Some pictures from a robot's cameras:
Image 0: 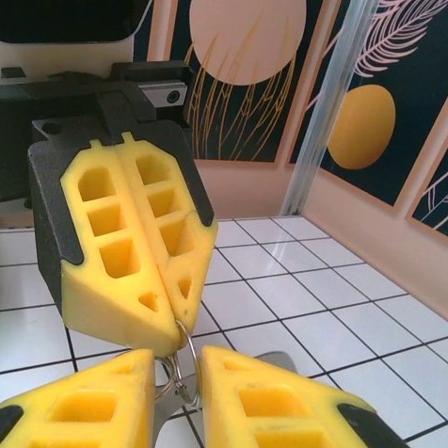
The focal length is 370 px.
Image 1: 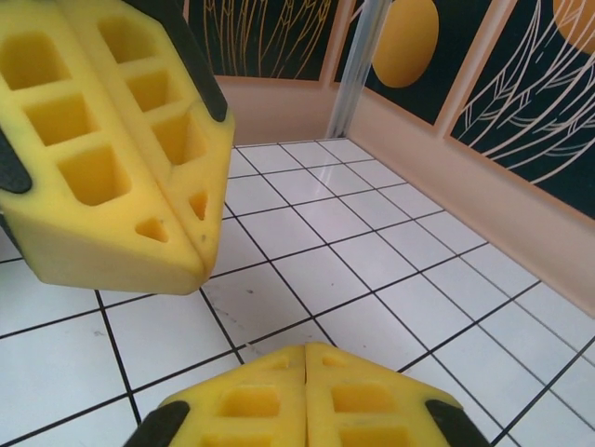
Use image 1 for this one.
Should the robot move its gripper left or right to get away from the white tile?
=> Right.
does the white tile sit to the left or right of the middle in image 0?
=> Left.
